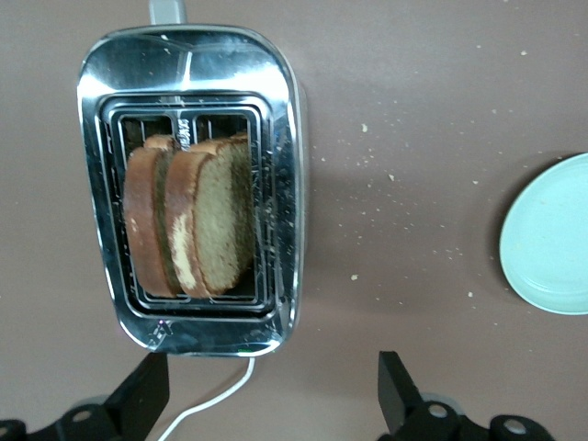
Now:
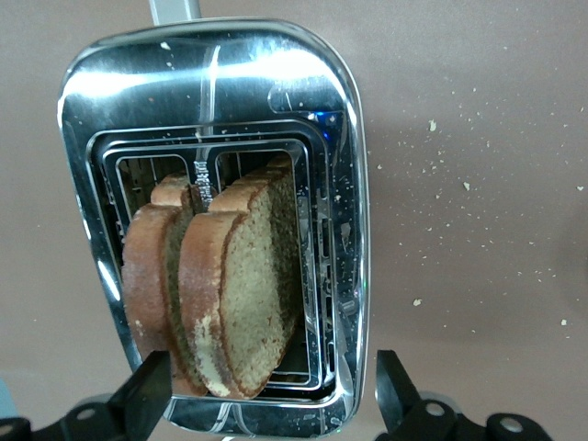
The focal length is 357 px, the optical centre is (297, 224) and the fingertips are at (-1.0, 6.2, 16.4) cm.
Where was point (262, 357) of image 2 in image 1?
[220, 269]
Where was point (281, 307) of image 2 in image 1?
[237, 242]
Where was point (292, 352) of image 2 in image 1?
[243, 286]
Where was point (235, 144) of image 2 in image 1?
[209, 109]
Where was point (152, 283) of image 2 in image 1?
[145, 193]
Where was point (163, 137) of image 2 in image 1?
[156, 102]
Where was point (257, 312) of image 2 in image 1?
[218, 233]
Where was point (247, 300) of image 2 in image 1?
[211, 219]
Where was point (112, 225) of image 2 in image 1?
[109, 170]
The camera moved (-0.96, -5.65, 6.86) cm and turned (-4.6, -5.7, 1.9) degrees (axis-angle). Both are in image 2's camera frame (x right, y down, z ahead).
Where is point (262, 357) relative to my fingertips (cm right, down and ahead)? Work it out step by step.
Same point in image 1: (220, 269)
Lens distortion: small
With the camera's turn undone = (220, 269) rotated by (4.6, 5.7, -1.9) degrees = (258, 241)
Disparity in y = 241 - 357 = -116 px
Pixels from centre = 241 - 224 = 17 px
Depth = (focal length × move down - pixels from centre × move ahead) / disparity = (357 × (-5.65) - 17 × 6.86) / (-116) = (-2017.05 - 116.62) / (-116) = -2133.67 / (-116) = 18.4 cm
Right of the camera = (x - centre x) × depth / focal length = (262 - 297) × 18.4 / 357 = -1.8 cm
Down from the camera = (y - centre y) × depth / focal length = (357 - 224) × 18.4 / 357 = 6.9 cm
From the fingertips = (right, down, depth) - fingertips = (-1.8, 6.9, 18.4) - (-1.0, 6.2, 16.4) = (-0.8, 0.7, 2.0) cm
Is that point where the fingertips would close? no
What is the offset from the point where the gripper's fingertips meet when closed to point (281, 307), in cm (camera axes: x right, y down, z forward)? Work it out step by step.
Same point in image 1: (237, 242)
Lens distortion: small
With the camera's turn undone = (237, 242) rotated by (4.6, 5.7, -1.9) degrees = (273, 215)
Disparity in y = 215 - 307 = -92 px
Pixels from centre = 215 - 224 = -9 px
Depth = (focal length × move down - pixels from centre × move ahead) / disparity = (357 × (-5.65) - (-9) × 6.86) / (-92) = (-2017.05 - (-61.74)) / (-92) = -1955.31 / (-92) = 21.3 cm
Right of the camera = (x - centre x) × depth / focal length = (281 - 297) × 21.3 / 357 = -1.0 cm
Down from the camera = (y - centre y) × depth / focal length = (307 - 224) × 21.3 / 357 = 5.0 cm
From the fingertips = (right, down, depth) - fingertips = (-1.0, 5.0, 21.3) - (-1.0, 6.2, 16.4) = (0.0, -1.2, 4.9) cm
Is that point where the fingertips would close? no
